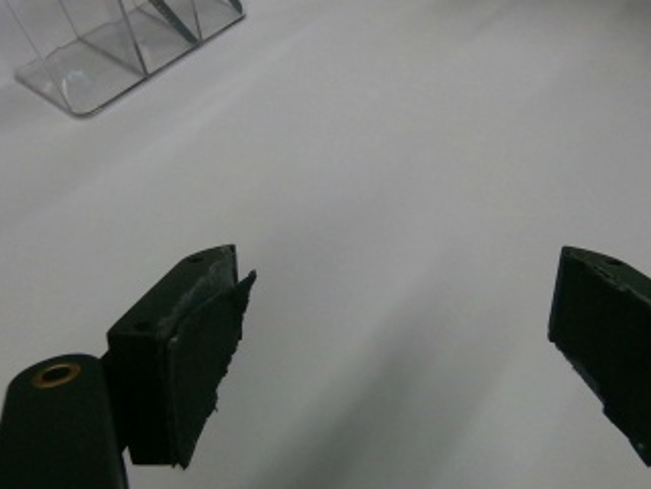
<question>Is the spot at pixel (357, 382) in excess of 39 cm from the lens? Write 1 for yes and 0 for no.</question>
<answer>0</answer>
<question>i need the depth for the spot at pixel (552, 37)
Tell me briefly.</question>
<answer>The depth is 29 cm.</answer>
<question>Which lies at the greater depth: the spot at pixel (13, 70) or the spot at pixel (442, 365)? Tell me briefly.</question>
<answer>The spot at pixel (13, 70) is further away.</answer>
